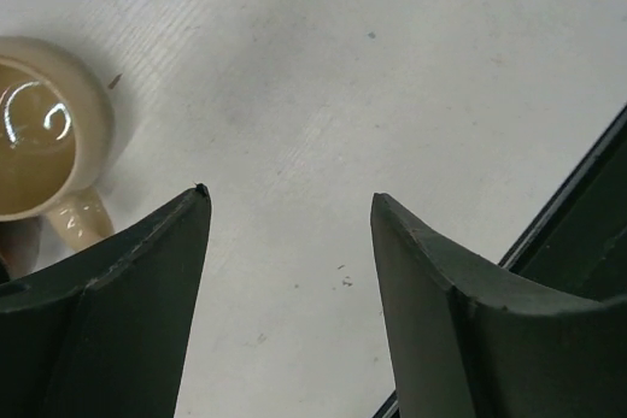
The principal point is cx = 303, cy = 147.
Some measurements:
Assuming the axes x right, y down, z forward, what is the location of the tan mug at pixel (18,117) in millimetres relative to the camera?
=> (-185, -20, 306)
